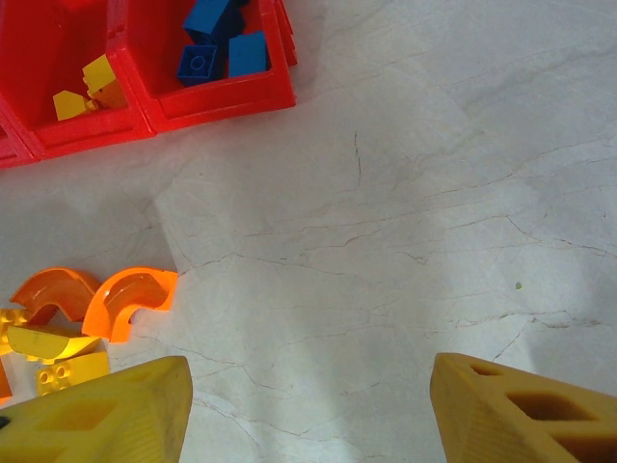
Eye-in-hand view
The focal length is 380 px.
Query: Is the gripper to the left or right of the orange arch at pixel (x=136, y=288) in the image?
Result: right
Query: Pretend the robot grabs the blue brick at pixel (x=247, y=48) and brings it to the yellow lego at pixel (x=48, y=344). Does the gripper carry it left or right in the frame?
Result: left
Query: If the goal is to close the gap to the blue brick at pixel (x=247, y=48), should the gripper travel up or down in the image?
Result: up
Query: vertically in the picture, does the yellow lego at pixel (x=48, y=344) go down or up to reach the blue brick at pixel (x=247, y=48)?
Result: up
